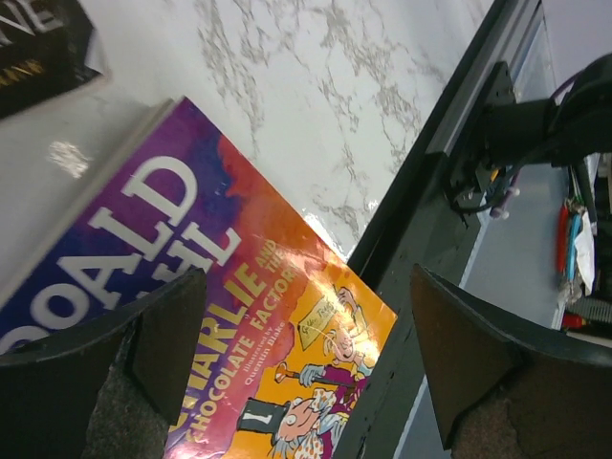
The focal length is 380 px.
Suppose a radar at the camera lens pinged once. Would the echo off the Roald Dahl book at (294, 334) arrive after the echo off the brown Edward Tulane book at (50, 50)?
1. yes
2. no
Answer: 1. yes
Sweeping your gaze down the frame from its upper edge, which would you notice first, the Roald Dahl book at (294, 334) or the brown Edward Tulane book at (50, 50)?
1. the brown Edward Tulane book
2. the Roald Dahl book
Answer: 1. the brown Edward Tulane book
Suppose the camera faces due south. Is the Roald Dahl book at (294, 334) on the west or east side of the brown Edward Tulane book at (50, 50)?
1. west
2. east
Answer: 1. west
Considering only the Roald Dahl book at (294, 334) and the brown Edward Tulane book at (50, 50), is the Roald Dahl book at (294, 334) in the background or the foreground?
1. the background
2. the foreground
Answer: 1. the background
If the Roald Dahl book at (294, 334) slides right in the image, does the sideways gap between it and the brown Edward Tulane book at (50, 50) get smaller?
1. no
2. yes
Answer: 1. no
